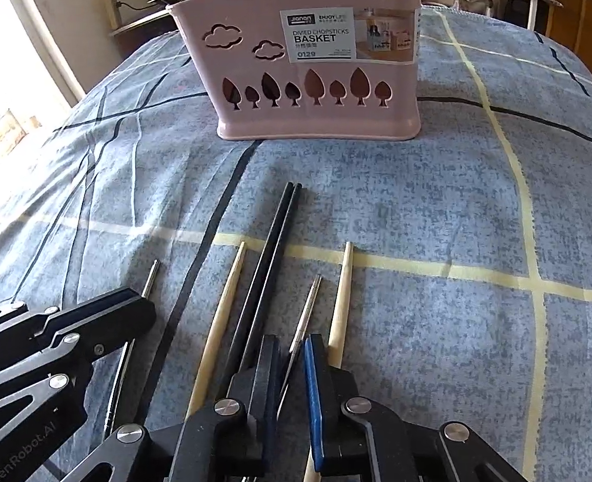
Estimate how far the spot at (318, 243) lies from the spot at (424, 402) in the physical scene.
Estimated: 0.087 m.
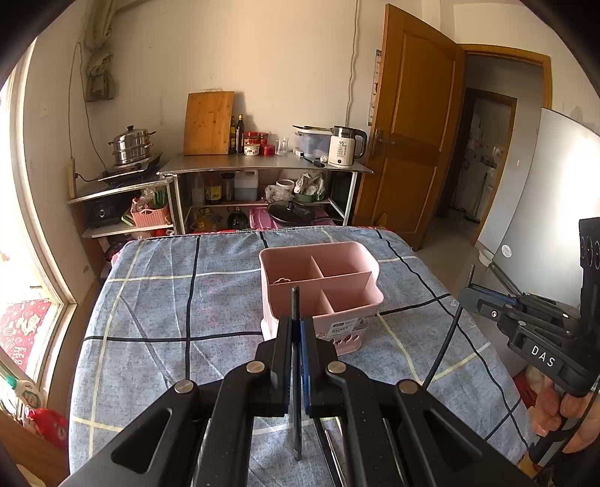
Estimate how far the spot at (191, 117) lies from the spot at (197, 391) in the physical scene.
Estimated: 1.599 m.
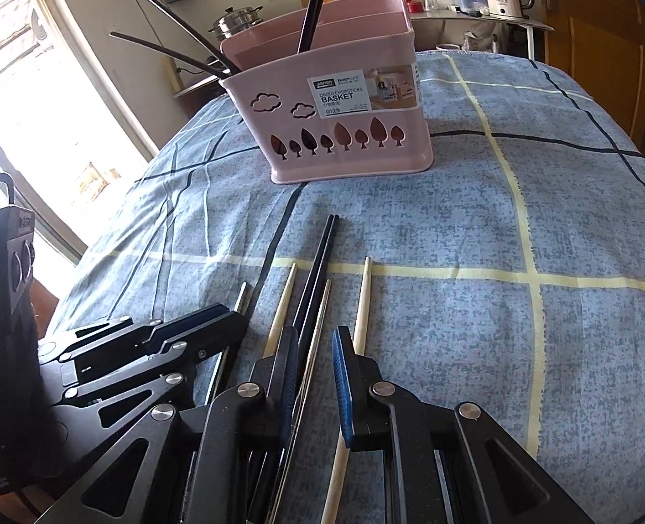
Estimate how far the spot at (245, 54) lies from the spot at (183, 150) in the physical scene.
Estimated: 0.268 m.
